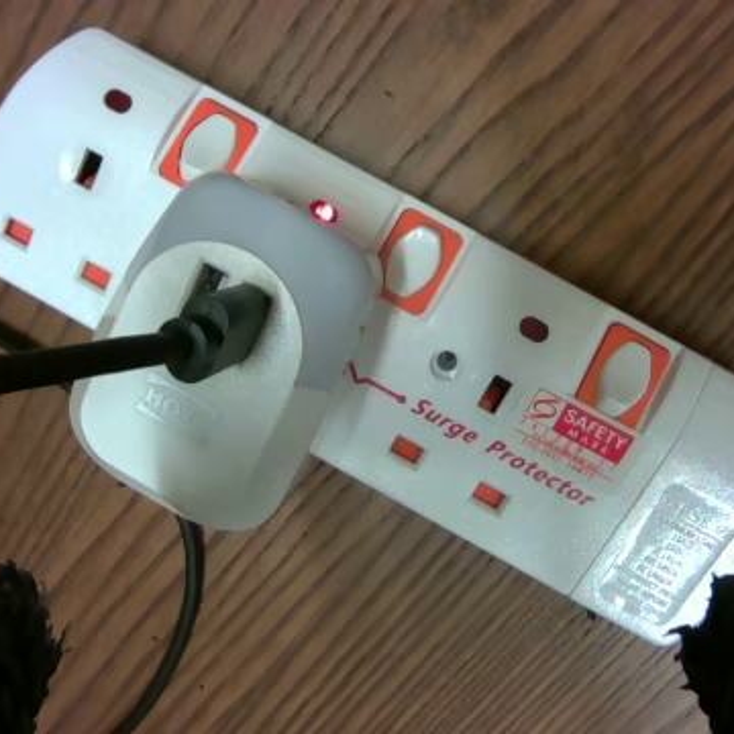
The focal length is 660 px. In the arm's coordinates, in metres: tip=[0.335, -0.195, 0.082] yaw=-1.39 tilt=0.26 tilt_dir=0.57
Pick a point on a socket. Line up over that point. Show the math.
Socket: at (533, 408)
Going straight down, the gripper lands at: (414, 459)
Offset right in the image ≈ 0.027 m
Offset up in the image ≈ 0.013 m
Image right, in the arm's axes = (cos(yaw), sin(yaw)) = (cos(-1.39), sin(-1.39)) = (0.180, -0.984)
Image up, in the arm's axes = (-sin(yaw), cos(yaw)) = (0.984, 0.180)
Move = offset right · image right + offset up · image up = 0.027 · (0.180, -0.984) + 0.013 · (0.984, 0.180) = (0.018, -0.024) m
Target = tip + move = (0.335, -0.195) + (0.018, -0.024) = (0.353, -0.219) m
Distance to move = √(0.018² + (-0.024)²) = 0.030 m
Lined up to begin with (within 0.02 m)? 0.030 ≥ 0.02, so no
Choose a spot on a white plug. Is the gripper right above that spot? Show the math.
White plug: at (225, 439)
Going straight down, the gripper lands at: (414, 459)
Offset right in the image ≈ -0.034 m
Offset up in the image ≈ 0.013 m
Image right, in the arm's axes = (cos(yaw), sin(yaw)) = (cos(-1.39), sin(-1.39)) = (0.180, -0.984)
Image up, in the arm's axes = (-sin(yaw), cos(yaw)) = (0.984, 0.180)
Move = offset right · image right + offset up · image up = -0.034 · (0.180, -0.984) + 0.013 · (0.984, 0.180) = (0.007, 0.036) m
Target = tip + move = (0.335, -0.195) + (0.007, 0.036) = (0.342, -0.159) m
Distance to move = √(0.007² + 0.036²) = 0.037 m
Lined up (within 0.02 m)? 0.037 ≥ 0.02, so no
